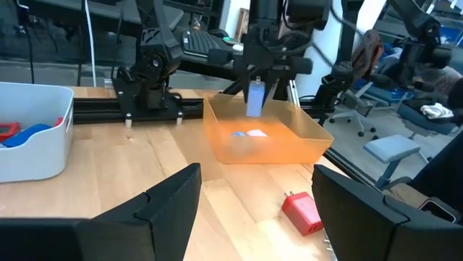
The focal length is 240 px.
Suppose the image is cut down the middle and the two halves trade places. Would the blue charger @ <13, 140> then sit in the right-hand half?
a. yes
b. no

a.

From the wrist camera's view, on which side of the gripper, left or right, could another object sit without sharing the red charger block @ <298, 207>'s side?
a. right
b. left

b.

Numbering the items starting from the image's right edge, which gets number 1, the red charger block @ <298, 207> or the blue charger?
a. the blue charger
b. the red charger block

b.

